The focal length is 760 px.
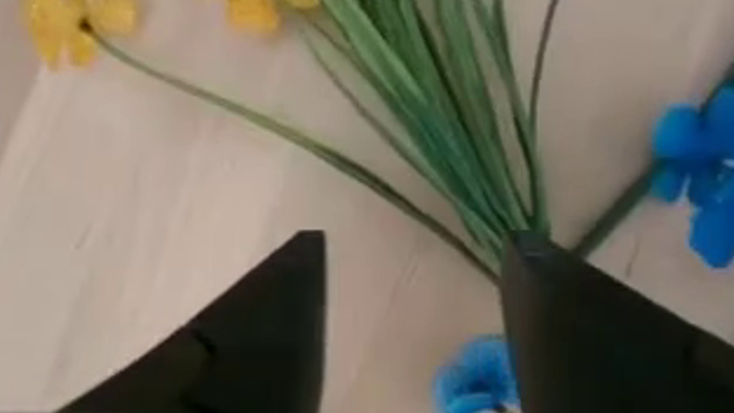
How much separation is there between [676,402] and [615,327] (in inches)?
0.54

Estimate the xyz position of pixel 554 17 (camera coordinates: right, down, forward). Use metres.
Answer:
(0.057, -0.058, 0.233)

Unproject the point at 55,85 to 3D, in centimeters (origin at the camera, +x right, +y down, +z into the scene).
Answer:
(-10.6, -4.1, 25.0)

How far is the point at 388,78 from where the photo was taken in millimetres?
216

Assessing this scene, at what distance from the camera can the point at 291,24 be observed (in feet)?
0.791

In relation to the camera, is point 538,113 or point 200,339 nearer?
point 200,339

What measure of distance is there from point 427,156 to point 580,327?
5.80 inches

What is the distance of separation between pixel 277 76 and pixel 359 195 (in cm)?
4.7

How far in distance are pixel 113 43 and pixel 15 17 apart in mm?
38

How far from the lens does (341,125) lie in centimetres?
24.1

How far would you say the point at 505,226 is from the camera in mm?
224

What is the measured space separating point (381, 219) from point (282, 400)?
0.170 meters

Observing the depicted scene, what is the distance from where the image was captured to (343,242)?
243 mm

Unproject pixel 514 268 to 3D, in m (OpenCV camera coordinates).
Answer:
(0.019, 0.008, 0.101)

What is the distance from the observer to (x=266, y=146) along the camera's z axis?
244mm

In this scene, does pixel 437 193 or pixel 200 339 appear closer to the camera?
pixel 200 339

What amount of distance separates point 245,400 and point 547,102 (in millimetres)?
190

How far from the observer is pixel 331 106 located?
0.791 feet

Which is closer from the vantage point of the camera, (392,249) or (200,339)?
(200,339)

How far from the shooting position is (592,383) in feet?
0.255

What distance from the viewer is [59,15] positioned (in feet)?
0.744
